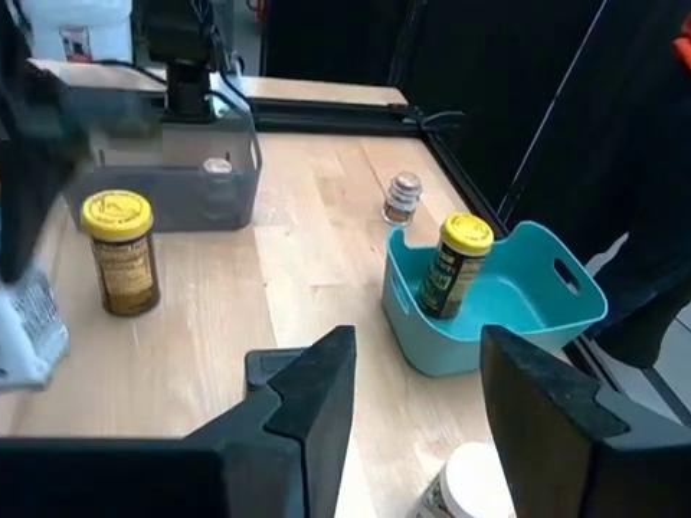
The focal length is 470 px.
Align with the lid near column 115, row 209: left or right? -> left
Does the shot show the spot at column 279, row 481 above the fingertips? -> no
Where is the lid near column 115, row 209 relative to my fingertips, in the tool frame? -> left: 20.8 centimeters / down: 3.1 centimeters / forward: 25.0 centimeters
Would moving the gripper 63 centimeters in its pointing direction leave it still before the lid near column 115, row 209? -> no
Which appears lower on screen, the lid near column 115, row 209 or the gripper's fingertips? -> the gripper's fingertips
